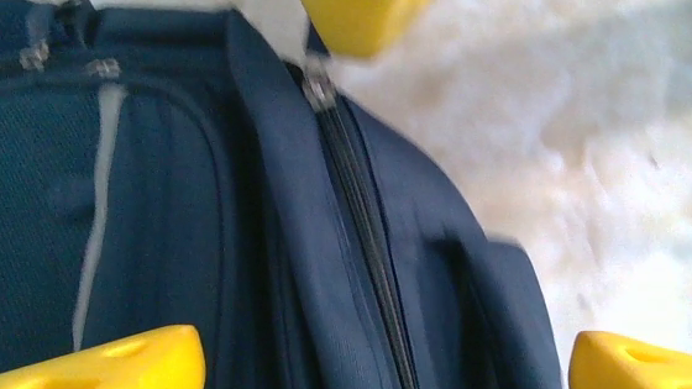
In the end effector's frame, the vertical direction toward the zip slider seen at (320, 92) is up.
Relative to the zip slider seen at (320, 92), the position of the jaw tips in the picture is lower.
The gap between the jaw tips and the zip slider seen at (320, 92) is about 92 mm.
